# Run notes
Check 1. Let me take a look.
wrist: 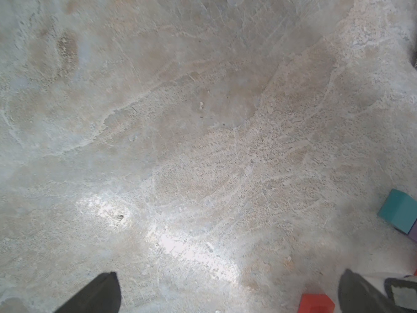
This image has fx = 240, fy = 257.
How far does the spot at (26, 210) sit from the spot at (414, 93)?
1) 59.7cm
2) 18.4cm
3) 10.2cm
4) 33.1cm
4)
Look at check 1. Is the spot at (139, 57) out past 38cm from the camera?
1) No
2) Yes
1)
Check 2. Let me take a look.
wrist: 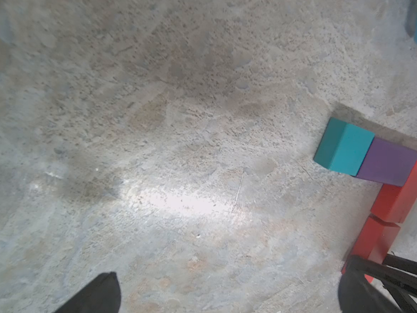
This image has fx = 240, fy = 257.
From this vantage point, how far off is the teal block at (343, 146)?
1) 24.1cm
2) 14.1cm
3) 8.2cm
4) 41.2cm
2)
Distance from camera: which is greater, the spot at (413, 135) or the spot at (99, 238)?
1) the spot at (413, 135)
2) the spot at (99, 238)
1)
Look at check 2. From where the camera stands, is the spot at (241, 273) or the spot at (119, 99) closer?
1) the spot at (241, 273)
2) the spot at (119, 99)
2)
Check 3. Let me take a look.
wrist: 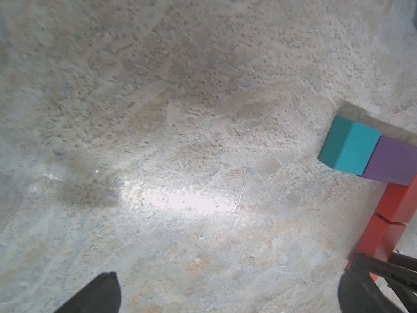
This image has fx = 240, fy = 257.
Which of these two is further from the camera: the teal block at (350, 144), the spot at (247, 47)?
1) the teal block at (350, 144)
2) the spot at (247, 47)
1)
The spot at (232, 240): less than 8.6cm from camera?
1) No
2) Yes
1)
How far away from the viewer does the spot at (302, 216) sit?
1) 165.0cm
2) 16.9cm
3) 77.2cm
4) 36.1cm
2)
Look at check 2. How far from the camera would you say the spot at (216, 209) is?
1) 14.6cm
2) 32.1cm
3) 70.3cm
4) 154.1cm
1)
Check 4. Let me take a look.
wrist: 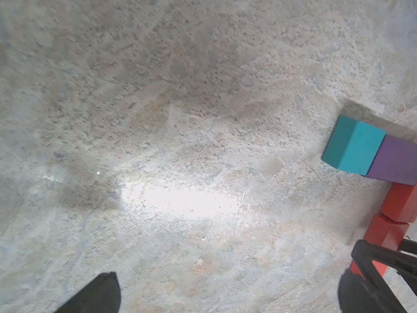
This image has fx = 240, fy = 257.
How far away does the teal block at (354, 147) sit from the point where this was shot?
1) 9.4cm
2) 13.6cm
2)
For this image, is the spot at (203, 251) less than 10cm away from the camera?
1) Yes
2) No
2)
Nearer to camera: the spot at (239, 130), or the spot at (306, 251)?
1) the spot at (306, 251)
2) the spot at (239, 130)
2)
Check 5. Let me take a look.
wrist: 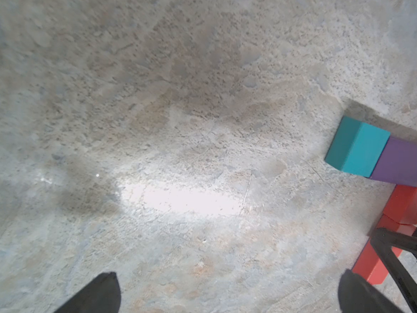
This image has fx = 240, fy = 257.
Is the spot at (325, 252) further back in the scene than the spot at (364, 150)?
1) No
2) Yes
2)
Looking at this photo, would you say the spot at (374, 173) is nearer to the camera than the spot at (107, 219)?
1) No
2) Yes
1)
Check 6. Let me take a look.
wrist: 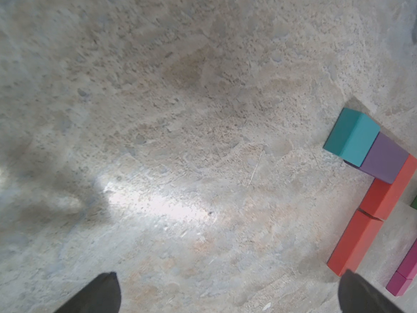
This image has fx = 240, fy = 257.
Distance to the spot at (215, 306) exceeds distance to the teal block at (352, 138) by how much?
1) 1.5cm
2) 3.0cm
2)
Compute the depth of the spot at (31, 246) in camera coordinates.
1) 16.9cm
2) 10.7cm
2)
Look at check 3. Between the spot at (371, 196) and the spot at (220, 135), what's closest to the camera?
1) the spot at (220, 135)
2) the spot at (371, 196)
1)
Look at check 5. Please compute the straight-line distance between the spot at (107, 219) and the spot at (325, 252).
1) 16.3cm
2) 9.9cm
1)
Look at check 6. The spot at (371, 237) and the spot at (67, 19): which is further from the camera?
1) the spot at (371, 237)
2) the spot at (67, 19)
1)
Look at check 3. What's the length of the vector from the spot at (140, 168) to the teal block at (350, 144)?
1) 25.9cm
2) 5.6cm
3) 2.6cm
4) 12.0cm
4)
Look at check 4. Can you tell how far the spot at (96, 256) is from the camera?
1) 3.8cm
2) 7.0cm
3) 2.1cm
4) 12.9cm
4)
